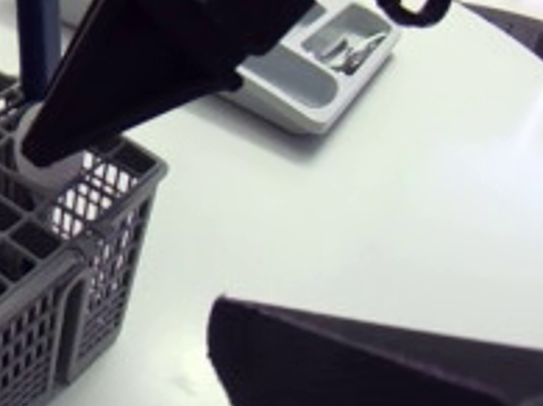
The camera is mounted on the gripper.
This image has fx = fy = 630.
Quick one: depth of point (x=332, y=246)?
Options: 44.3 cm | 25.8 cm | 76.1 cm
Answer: 44.3 cm
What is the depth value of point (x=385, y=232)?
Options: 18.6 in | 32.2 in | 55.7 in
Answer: 18.6 in
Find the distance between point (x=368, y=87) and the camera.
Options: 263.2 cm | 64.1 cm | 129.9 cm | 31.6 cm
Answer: 64.1 cm
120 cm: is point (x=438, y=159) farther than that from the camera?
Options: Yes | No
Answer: No
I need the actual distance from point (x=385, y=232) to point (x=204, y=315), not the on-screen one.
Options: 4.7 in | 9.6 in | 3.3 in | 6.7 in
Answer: 6.7 in
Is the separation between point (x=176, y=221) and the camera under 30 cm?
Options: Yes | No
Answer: No
